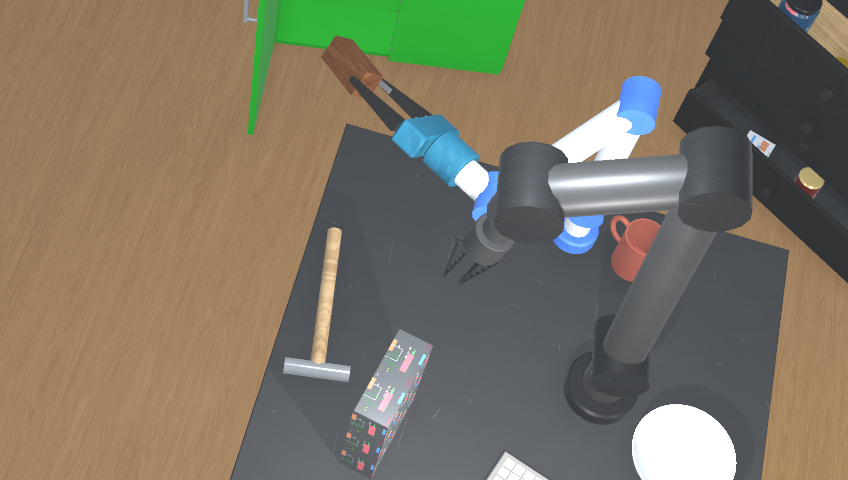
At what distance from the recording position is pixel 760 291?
2.669m

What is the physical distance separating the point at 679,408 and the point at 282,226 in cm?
133.9

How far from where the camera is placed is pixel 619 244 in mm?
2604

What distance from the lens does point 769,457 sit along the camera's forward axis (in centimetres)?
340.2

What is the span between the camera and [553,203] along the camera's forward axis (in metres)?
1.946

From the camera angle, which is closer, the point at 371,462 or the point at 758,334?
the point at 371,462

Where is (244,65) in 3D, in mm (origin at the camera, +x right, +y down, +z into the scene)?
(-459, -446, 3728)

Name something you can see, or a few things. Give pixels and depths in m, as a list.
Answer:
- box [384, 403]: 2.208 m
- block [351, 64]: 2.394 m

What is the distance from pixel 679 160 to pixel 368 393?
24.22 inches

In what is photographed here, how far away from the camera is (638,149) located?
12.418 ft

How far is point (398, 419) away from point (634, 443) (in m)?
0.408

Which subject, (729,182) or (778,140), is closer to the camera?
(729,182)

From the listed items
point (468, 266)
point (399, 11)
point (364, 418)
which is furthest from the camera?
point (399, 11)

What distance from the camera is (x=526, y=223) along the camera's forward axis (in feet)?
6.458

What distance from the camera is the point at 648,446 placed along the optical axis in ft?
8.097

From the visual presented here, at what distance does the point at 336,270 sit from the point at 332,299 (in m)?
0.059

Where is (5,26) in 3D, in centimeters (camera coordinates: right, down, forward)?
(-105.6, -53.9, 367.6)

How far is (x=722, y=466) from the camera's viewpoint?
244.6cm
